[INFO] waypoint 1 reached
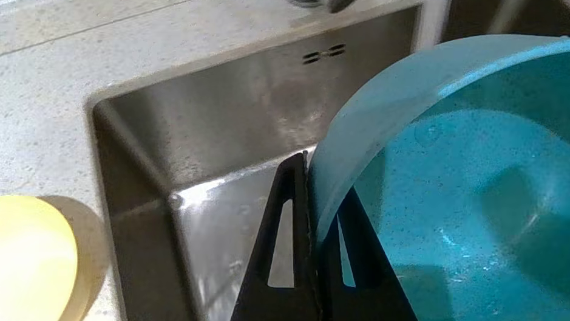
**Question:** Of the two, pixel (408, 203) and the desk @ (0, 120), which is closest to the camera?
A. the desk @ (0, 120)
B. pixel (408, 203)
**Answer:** B

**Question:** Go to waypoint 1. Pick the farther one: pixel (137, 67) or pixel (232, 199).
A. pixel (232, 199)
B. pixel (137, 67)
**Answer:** A

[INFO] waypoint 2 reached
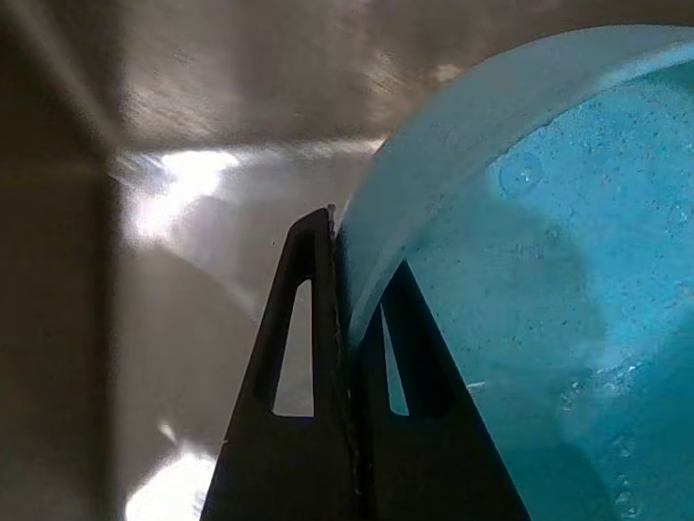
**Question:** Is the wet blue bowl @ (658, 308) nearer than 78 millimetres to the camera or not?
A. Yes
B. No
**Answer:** B

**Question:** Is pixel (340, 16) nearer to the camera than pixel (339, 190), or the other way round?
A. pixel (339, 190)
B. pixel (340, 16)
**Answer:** B

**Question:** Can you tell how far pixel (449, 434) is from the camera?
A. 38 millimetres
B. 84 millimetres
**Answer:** B

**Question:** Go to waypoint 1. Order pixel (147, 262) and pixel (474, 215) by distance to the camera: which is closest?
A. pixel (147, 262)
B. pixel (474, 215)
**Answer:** B

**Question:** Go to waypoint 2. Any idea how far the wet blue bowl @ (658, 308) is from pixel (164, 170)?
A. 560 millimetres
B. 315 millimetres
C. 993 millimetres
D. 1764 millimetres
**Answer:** B

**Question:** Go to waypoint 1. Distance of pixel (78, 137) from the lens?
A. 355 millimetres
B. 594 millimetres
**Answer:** A

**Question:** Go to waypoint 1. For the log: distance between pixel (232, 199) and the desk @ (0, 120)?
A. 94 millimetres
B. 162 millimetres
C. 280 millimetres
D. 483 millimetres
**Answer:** C

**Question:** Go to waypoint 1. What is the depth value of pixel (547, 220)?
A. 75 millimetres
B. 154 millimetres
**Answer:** B

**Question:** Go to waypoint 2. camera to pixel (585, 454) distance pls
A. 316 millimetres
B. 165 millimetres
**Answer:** B

